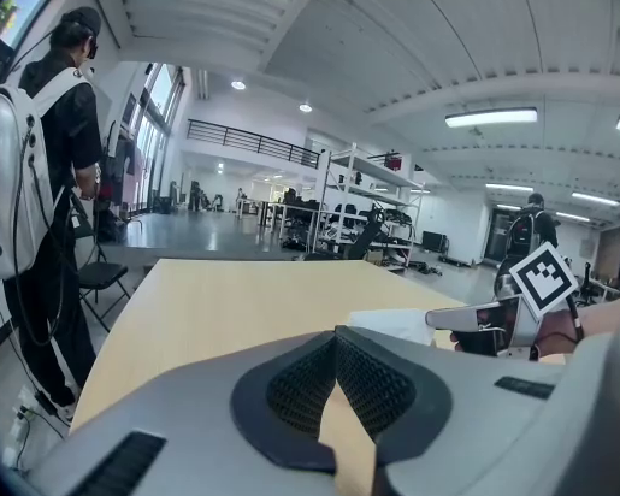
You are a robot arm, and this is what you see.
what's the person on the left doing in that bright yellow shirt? The shirt is black, not yellow, and they're just standing beside the table.
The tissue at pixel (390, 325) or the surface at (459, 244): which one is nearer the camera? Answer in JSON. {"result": "tissue at pixel (390, 325)"}
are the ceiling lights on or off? The ceiling lights are on.
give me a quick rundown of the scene A gripper is over a light wood table in a big white workshop-like room, with a white sheet of something and a second device carrying a black-and-white square marker on the right. A person in dark clothes with a white backpack stands on the left, and another person is further back on the right. Behind the table there are cluttered white shelves and an upper level with a dark railing.
